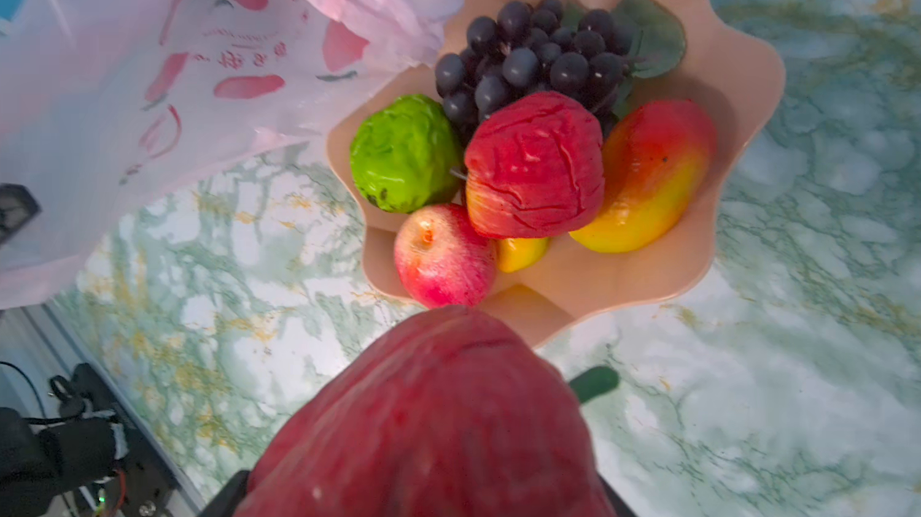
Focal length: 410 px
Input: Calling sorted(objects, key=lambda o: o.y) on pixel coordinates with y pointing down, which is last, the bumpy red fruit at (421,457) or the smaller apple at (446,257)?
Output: The bumpy red fruit
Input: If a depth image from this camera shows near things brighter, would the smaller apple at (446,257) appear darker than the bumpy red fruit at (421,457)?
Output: Yes
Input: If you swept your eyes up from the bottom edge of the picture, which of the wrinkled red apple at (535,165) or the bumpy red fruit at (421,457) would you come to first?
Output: The bumpy red fruit
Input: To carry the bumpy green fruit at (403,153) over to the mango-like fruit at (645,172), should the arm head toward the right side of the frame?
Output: Yes
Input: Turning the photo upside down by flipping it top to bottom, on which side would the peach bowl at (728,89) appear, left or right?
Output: Right
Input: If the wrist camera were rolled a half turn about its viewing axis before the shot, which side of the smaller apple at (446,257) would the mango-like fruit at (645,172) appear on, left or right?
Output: Left
